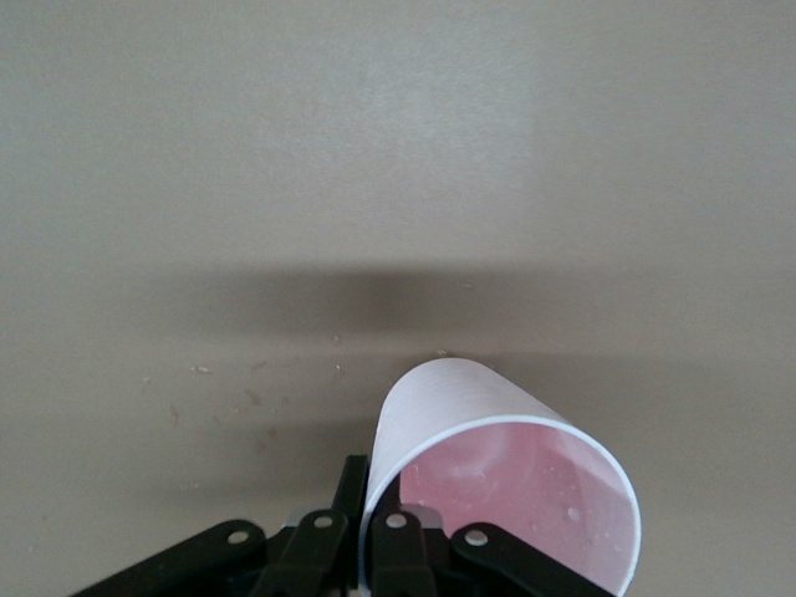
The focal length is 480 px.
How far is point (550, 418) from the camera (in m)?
0.132
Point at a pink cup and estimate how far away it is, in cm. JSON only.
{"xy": [479, 453], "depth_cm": 21.9}
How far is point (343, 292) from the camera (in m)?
0.219
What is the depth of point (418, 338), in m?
0.225
